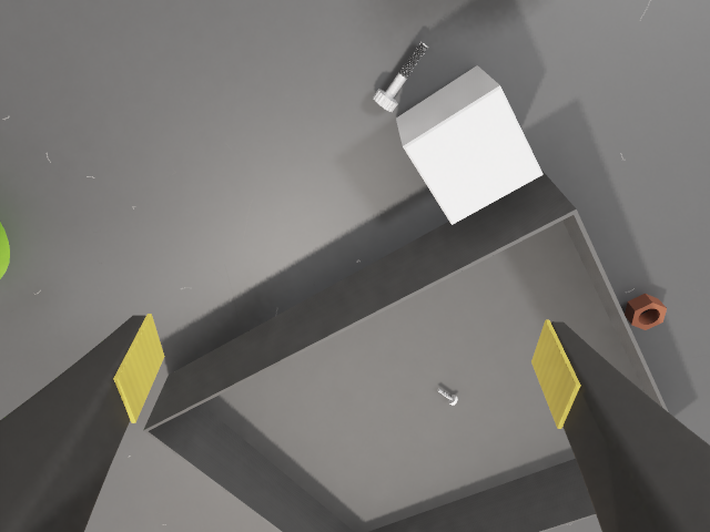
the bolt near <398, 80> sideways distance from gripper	right: 1 inch
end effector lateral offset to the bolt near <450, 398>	right: 3 inches
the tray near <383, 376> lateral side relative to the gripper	right
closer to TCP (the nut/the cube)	the cube
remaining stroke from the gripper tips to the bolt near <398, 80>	5 inches
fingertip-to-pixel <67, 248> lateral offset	left: 7 inches
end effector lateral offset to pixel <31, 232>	left: 7 inches
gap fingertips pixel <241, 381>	6 inches
